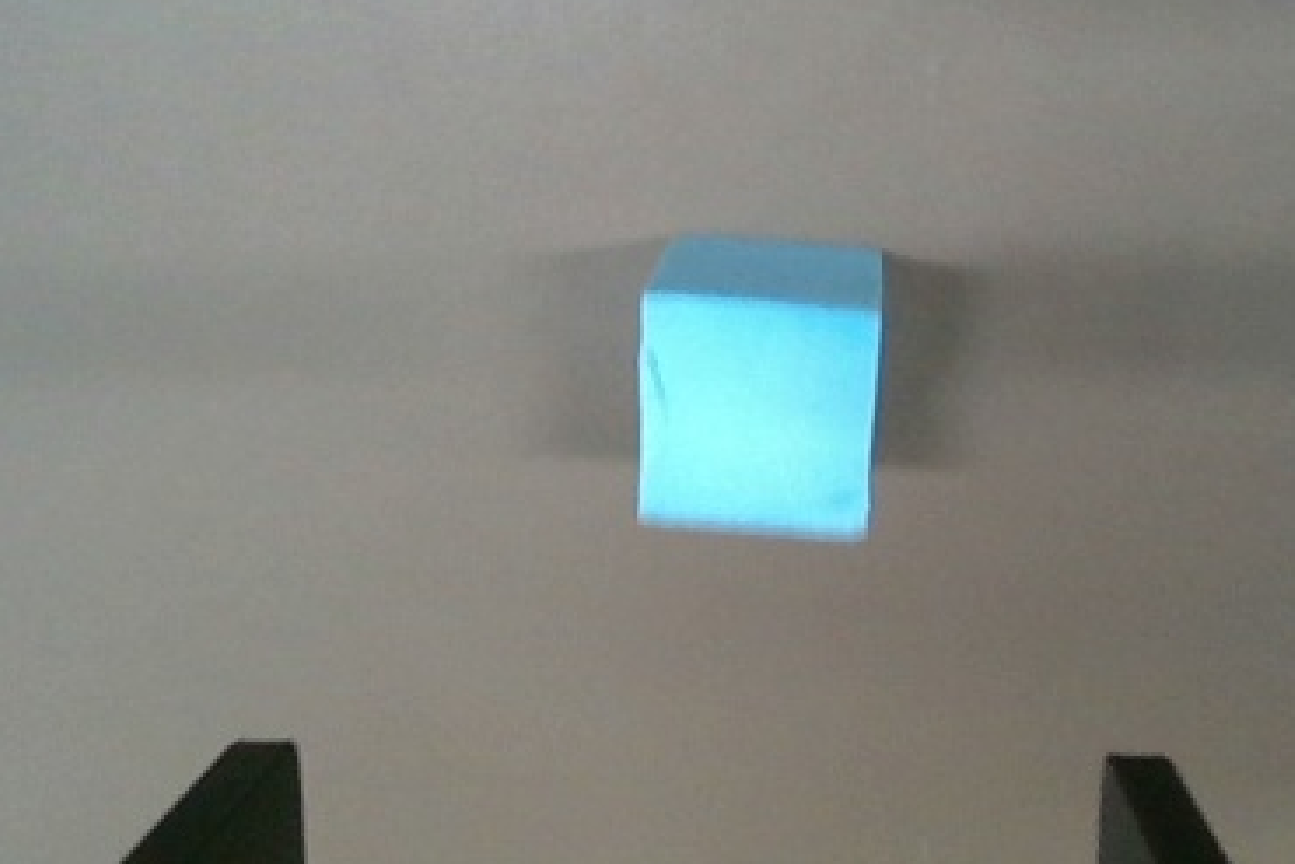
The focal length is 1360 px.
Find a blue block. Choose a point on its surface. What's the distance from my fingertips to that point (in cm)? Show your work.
Where the fingertips would meet: pixel (702, 832), depth ≈ 16.4 cm
Blue block: pixel (757, 365), depth ≈ 34.3 cm
Ahead = object depth - fingertip depth = 34.3 - 16.4 = 17.9 cm
Right of the fingertips ≈ 0.3 cm
Down from the fingertips ≈ -5.1 cm
Straight-line distance = √(ahead² + right² + down²) = √(17.9² + 0.3² + (-5.1)²) = 18.6 cm
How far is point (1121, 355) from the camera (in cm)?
39.2
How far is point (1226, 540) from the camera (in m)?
0.41
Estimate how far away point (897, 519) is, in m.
0.41
